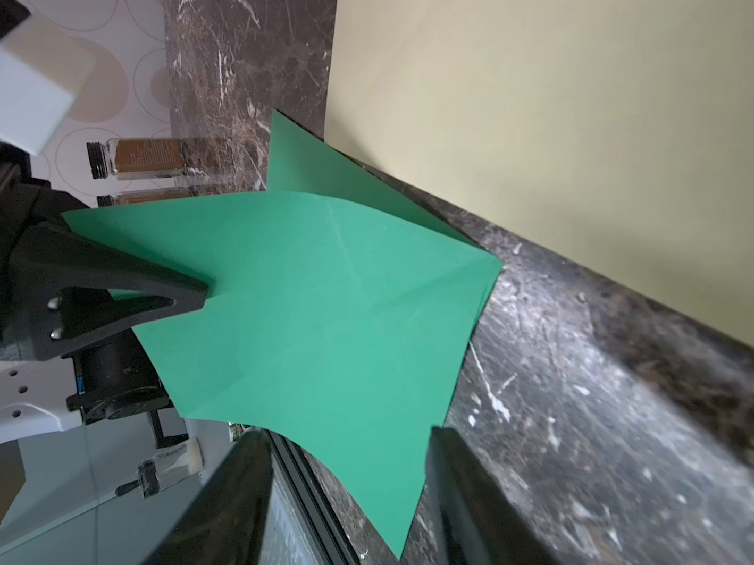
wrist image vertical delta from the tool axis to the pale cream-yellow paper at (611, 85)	Up: 8.1 cm.
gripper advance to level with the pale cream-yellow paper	4.0 cm.
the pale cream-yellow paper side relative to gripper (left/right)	Right.
